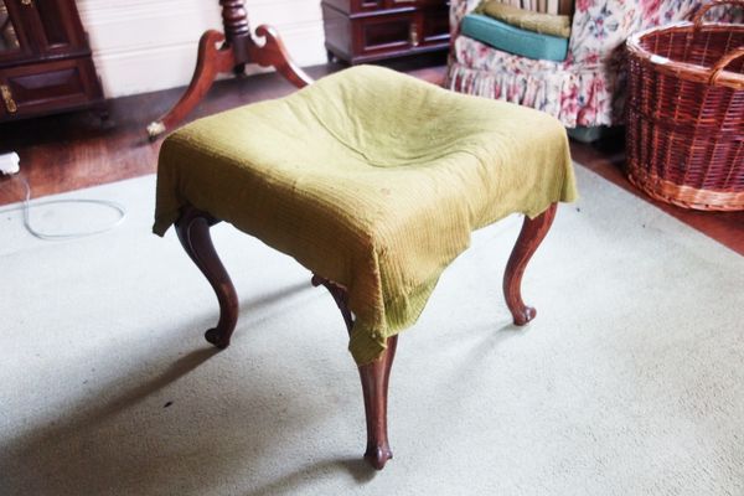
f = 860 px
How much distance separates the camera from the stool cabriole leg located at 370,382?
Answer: 4 ft
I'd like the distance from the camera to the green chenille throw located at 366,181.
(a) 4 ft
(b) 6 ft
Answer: (a)
